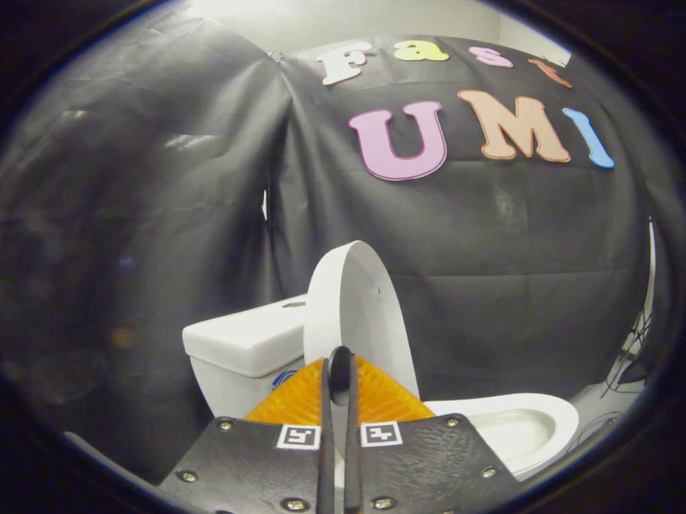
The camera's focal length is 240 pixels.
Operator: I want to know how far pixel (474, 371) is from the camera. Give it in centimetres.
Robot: Its depth is about 57.7 cm.
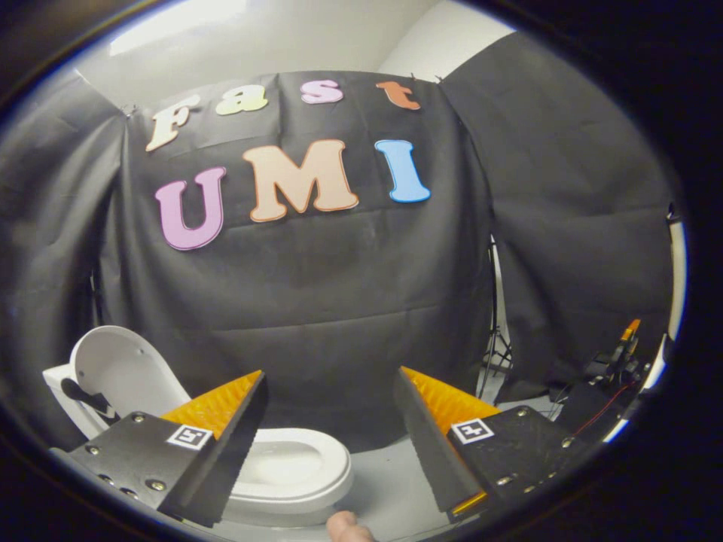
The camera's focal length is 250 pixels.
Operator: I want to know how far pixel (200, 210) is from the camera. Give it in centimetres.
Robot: Its depth is about 71.4 cm.
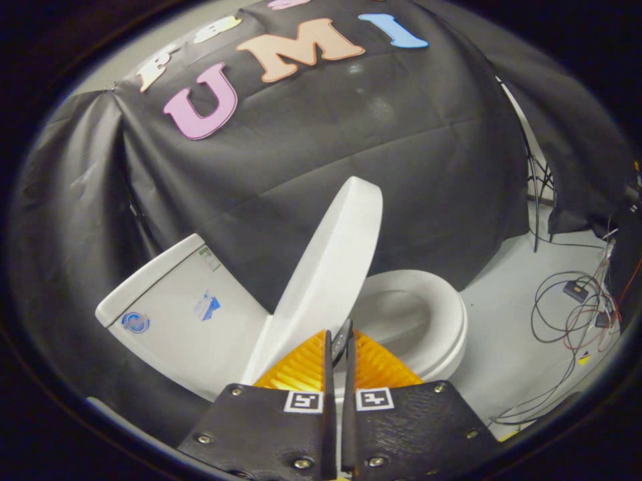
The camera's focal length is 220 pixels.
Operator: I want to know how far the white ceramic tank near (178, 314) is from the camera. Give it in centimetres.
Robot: Its depth is about 31.6 cm.
